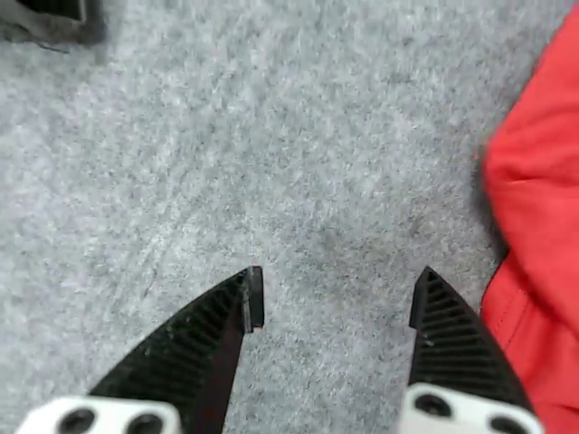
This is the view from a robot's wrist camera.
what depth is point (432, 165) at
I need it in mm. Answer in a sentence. I'd say 165mm.
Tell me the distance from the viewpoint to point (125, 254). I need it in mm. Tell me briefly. 165mm, roughly.
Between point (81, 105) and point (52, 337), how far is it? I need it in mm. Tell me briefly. About 95mm.
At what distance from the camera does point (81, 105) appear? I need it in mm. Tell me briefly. About 157mm.
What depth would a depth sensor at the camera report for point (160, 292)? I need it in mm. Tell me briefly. Somewhere near 168mm.
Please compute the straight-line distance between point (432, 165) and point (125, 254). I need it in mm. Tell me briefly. Straight line: 128mm.
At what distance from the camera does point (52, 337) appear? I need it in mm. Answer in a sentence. The camera is 169mm from point (52, 337).
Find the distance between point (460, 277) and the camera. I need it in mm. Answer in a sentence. It's about 173mm away.
